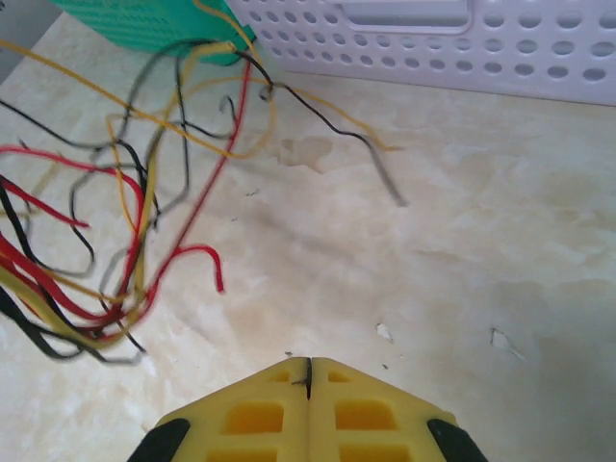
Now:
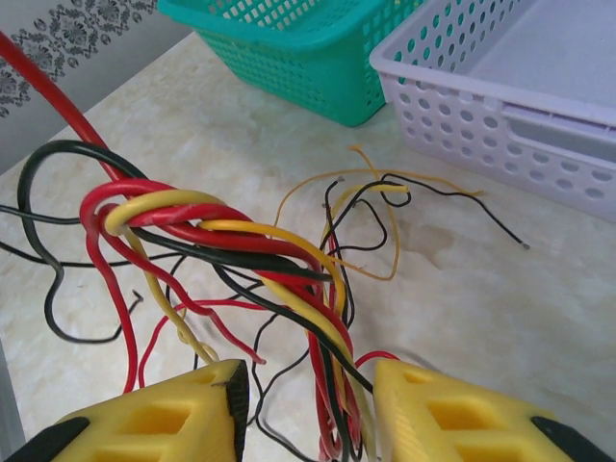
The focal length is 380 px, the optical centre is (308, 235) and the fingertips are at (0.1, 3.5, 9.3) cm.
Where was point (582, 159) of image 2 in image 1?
[414, 30]
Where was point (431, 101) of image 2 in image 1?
[276, 11]
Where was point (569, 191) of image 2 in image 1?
[418, 68]
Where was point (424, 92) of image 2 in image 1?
[267, 4]
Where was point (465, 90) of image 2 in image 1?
out of view
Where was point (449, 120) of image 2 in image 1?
[299, 28]
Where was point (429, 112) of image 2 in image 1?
[280, 24]
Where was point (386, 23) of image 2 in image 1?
out of view
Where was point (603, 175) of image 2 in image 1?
[437, 42]
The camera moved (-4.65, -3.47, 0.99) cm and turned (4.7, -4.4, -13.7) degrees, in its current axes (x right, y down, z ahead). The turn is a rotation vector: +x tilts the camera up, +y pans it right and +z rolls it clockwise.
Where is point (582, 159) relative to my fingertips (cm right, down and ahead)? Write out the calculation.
Same point in image 1: (414, 30)
Lens distortion: small
Without the rotation = (414, 30) rotated by (-4.7, 4.4, 13.7) degrees = (483, 97)
Parallax in x = 483 - 582 = -99 px
Pixels from centre = 483 - 308 = 175 px
Depth = (focal length * move right - pixels from centre * move ahead) / parallax = (380 * (-4.65) - 175 * 0.99) / (-99) = (-1767 - 173.25) / (-99) = -1940.25 / (-99) = 19.6 cm
Right of the camera ~ 14.4 cm
Down from the camera ~ -4.0 cm
Offset = (right, down, depth) - fingertips = (14.4, -4.0, 19.6) - (0.1, 3.5, 9.3) = (14.3, -7.5, 10.3) cm
If I closed now, would that point be between the fingertips? no
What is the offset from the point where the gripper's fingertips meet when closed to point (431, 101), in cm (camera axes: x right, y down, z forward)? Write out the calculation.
Same point in image 1: (276, 11)
Lens distortion: small
Without the rotation = (276, 11) rotated by (-4.7, 4.4, 13.7) degrees = (354, 53)
Parallax in x = 354 - 431 = -77 px
Pixels from centre = 354 - 308 = 46 px
Depth = (focal length * move right - pixels from centre * move ahead) / parallax = (380 * (-4.65) - 46 * 0.99) / (-77) = (-1767 - 45.54) / (-77) = -1812.54 / (-77) = 23.5 cm
Right of the camera = (x - centre x) * depth / focal length = (431 - 308) * 23.5 / 380 = 7.6 cm
Down from the camera = (y - centre y) * depth / focal length = (101 - 235) * 23.5 / 380 = -8.3 cm
Offset = (right, down, depth) - fingertips = (7.6, -8.3, 23.5) - (0.1, 3.5, 9.3) = (7.5, -11.8, 14.2) cm
If I closed now, would that point be between the fingertips? no
